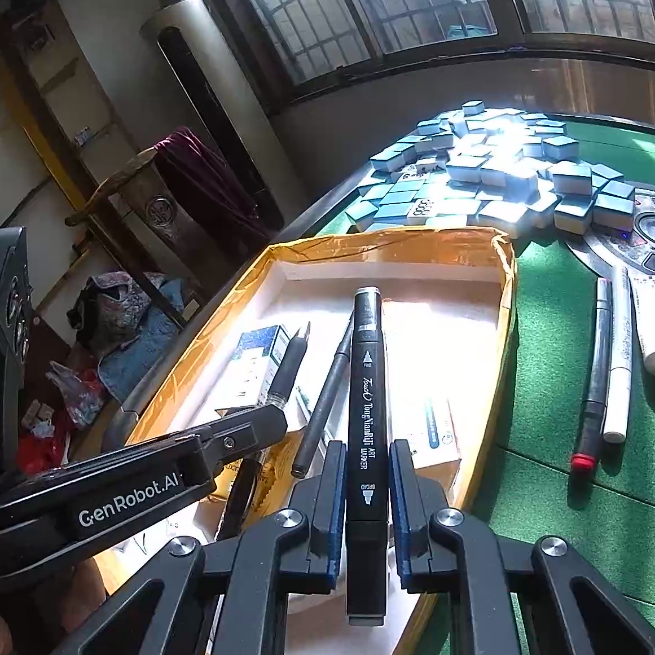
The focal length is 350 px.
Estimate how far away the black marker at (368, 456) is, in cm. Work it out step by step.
True size ≈ 1.3 cm
Opposite edges: (348, 456), (386, 456)
Apparent size = 386 − 348 = 38 px
Depth = focal length × true size / apparent size = 350 × 1.3 / 38 = 12.0 cm
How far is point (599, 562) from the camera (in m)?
0.12
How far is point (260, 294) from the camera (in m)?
0.30
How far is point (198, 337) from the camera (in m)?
0.26
